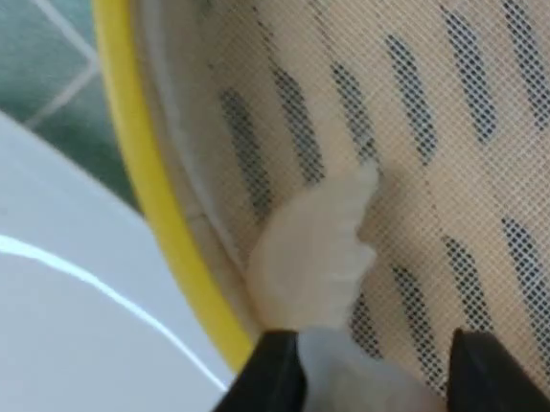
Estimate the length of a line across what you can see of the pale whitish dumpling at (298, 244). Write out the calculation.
Actual size ≈ 2.5 cm
Endpoints: (256, 242), (371, 248)
Size in pixels = √((371 - 256)² + (248 - 242)²) = 115 px
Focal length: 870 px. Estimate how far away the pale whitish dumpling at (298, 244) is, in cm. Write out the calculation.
Depth = focal length · actual size / size in pixels = 870 · 2.5 / 115 = 18.9 cm
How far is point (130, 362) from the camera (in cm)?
20.1
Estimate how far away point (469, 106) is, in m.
0.195
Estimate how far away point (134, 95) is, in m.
0.161
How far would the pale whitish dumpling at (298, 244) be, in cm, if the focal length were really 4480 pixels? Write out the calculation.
Depth = focal length · actual size / size in pixels = 4480 · 2.5 / 115 = 97.4 cm
